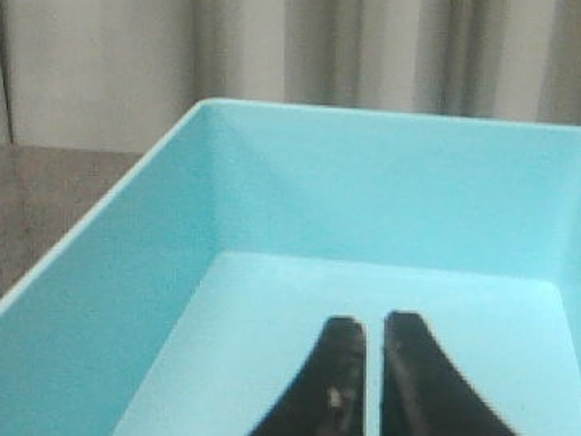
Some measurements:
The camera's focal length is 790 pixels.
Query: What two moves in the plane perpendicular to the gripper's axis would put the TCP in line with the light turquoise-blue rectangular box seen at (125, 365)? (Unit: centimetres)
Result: Left: 11 cm; down: 13 cm.
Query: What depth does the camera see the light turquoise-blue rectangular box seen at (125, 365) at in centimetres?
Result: 36 cm.
